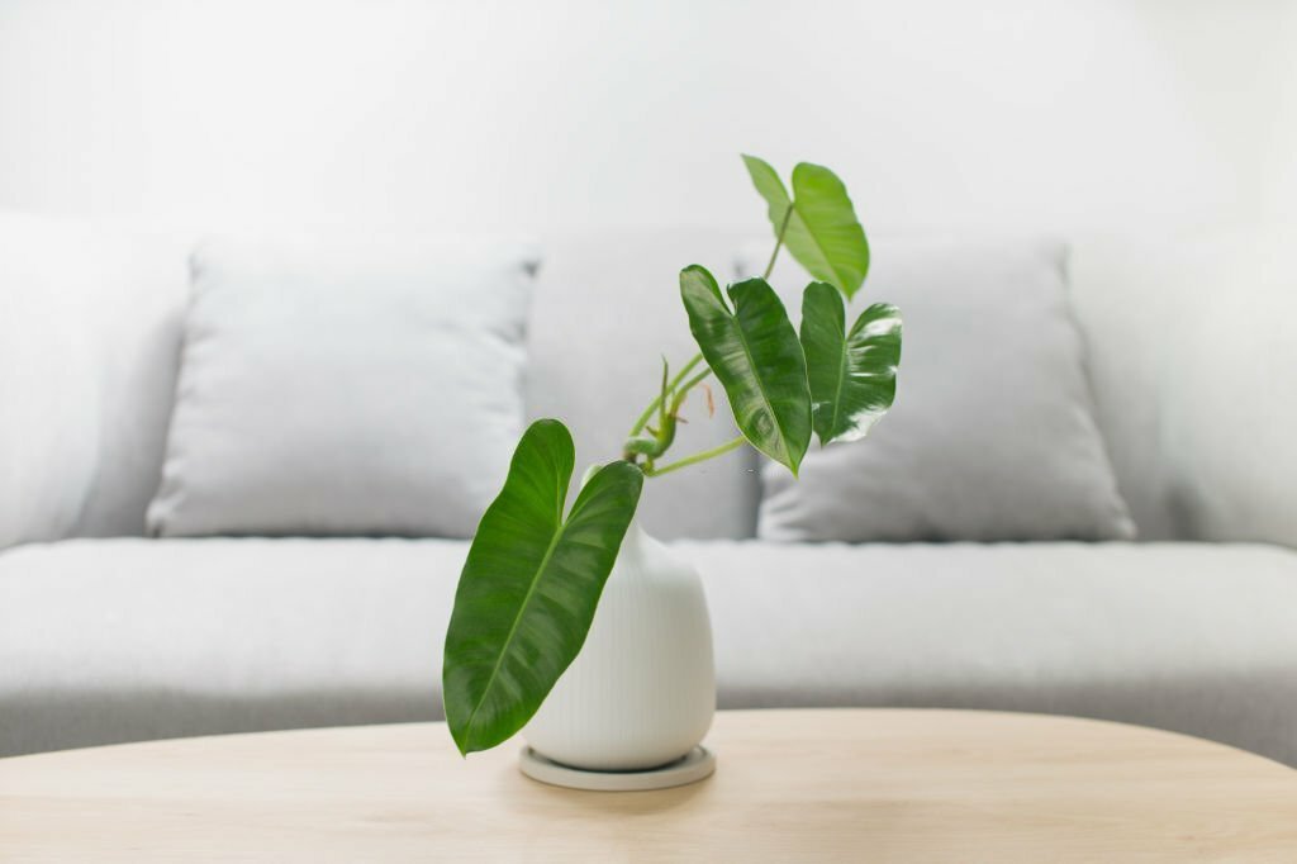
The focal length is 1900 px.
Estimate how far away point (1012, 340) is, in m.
2.265
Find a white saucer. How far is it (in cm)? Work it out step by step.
Location: (618, 777)
Edges: (523, 772), (714, 769)
Size in pixels = sqrt((714 - 523)^2 + (772 - 769)^2) = 191 px
Actual size ≈ 12.5 cm
Depth = focal length * actual size / size in pixels = 1900 * 12.5 / 191 = 124.3 cm
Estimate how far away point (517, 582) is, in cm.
109.2
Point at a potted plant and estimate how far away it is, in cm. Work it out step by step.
Location: (645, 582)
Edges: (469, 753), (853, 208)
Size in pixels = sqrt((853 - 469)^2 + (753 - 208)^2) = 667 px
Actual size ≈ 40.4 cm
Depth = focal length * actual size / size in pixels = 1900 * 40.4 / 667 = 115.1 cm
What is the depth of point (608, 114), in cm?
280.0
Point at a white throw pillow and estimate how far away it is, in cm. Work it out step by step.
Location: (963, 412)
Edges: (880, 540), (1064, 248)
Size in pixels = sqrt((1064 - 880)^2 + (540 - 248)^2) = 345 px
Actual size ≈ 40.0 cm
Depth = focal length * actual size / size in pixels = 1900 * 40.0 / 345 = 220.3 cm
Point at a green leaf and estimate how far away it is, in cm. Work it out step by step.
Location: (531, 587)
Edges: (466, 753), (570, 433)
Size in pixels = sqrt((570 - 466)^2 + (753 - 433)^2) = 336 px
Actual size ≈ 19.2 cm
Depth = focal length * actual size / size in pixels = 1900 * 19.2 / 336 = 108.6 cm
